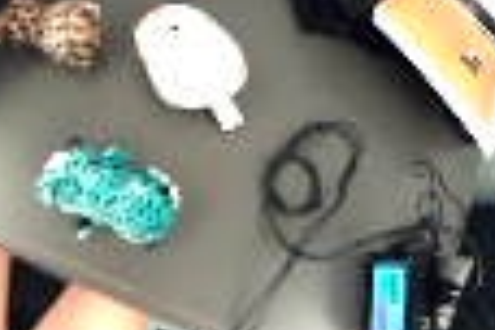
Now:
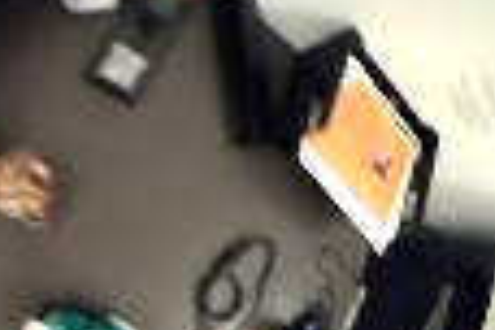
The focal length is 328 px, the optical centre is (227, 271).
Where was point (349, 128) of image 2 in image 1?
[426, 16]
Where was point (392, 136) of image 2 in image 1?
[477, 41]
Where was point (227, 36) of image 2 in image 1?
out of view
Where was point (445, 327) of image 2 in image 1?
out of view
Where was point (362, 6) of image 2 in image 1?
out of view
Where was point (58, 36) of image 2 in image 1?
out of view
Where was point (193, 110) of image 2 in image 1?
out of view
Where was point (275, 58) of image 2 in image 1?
out of view
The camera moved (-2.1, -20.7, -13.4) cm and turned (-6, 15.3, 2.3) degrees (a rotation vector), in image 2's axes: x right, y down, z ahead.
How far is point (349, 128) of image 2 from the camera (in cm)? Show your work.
In image 1: (426, 16)
Lens distortion: too large to triangulate
Depth: about 53.9 cm
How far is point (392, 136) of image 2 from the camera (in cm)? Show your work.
In image 1: (477, 41)
Lens distortion: too large to triangulate
Depth: about 60.6 cm
